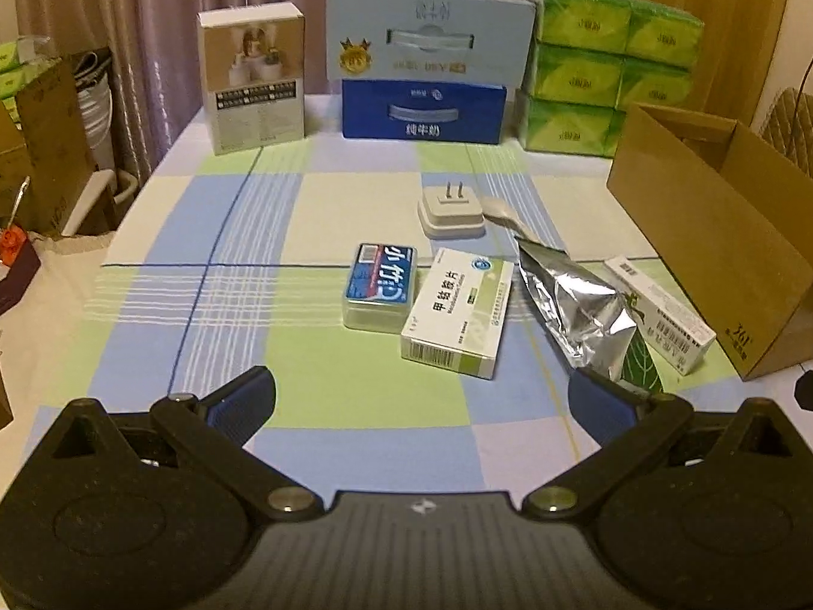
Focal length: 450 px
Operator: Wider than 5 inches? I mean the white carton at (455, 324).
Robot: nope
